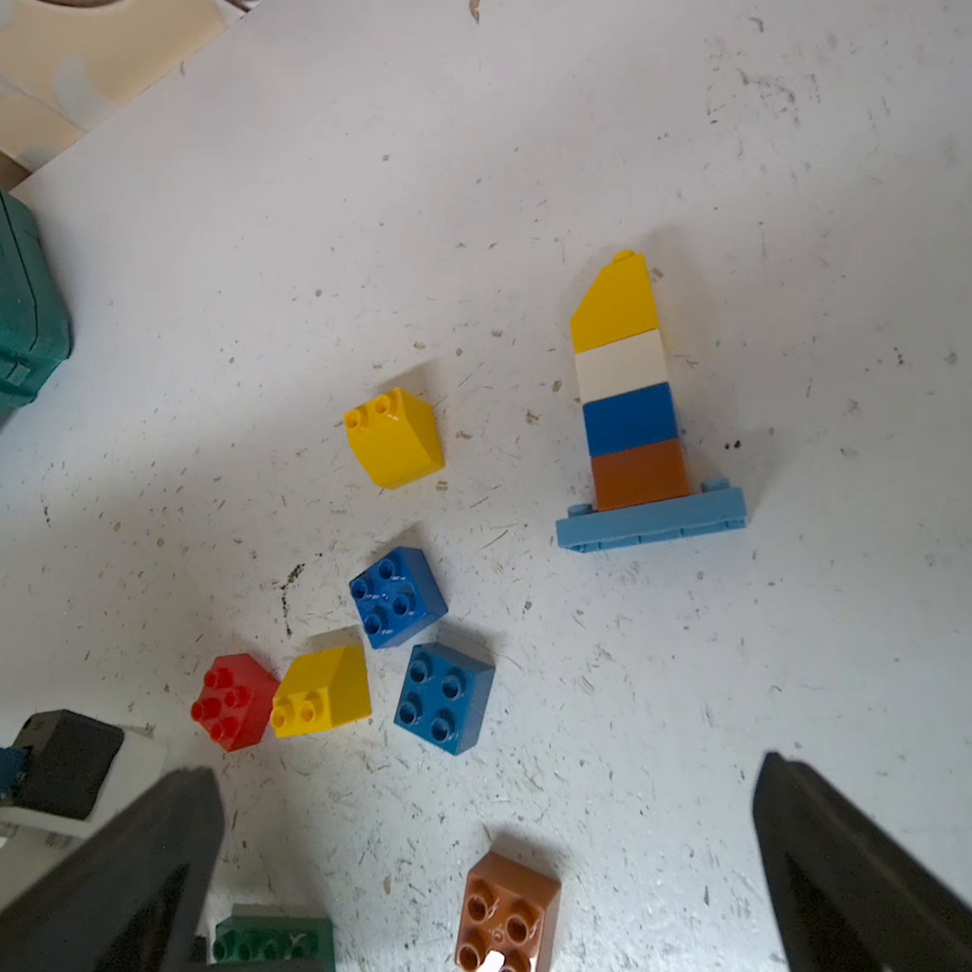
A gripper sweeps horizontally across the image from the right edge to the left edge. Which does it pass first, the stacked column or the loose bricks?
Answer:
The stacked column
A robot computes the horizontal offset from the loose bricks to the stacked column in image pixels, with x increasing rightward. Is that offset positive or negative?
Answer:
Positive
